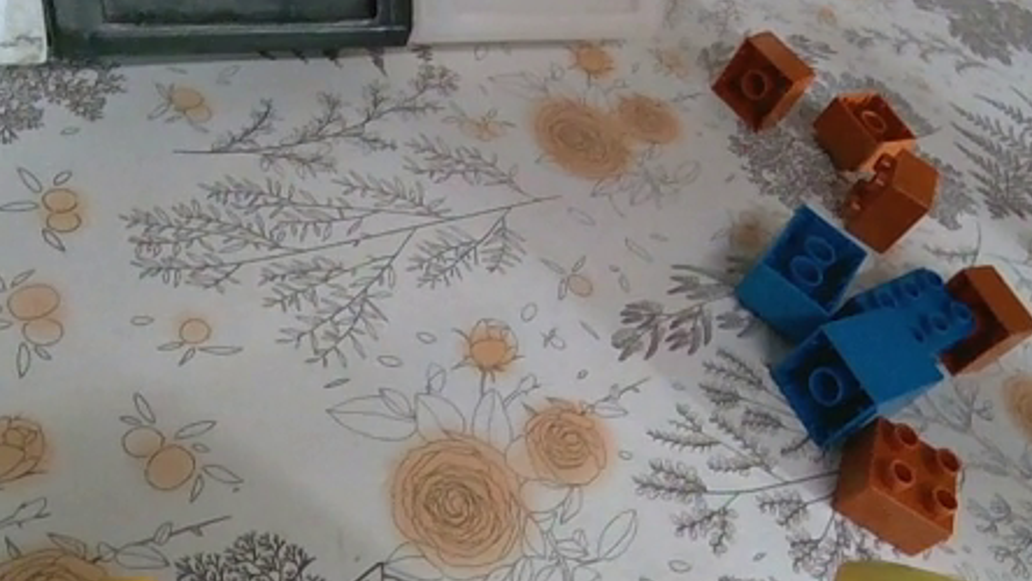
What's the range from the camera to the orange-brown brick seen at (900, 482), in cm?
28.3 centimeters

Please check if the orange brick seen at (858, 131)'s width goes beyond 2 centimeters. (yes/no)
yes

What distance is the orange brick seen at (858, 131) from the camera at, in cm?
41.0 centimeters

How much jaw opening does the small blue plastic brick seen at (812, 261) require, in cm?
3.2 centimeters

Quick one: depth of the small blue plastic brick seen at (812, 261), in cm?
33.8 centimeters

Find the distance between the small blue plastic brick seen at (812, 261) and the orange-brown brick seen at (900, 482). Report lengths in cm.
9.0 centimeters

